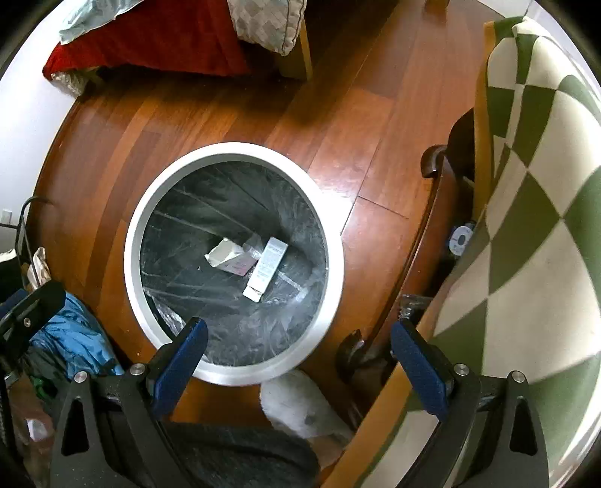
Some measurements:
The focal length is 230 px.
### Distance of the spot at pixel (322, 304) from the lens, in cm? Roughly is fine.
Roughly 19cm.

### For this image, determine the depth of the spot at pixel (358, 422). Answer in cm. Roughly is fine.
Roughly 42cm.

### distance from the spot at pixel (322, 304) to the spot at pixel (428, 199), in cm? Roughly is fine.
Roughly 39cm.

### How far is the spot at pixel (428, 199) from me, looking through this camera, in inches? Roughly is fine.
Roughly 17in.

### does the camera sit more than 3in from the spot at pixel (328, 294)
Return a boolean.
True

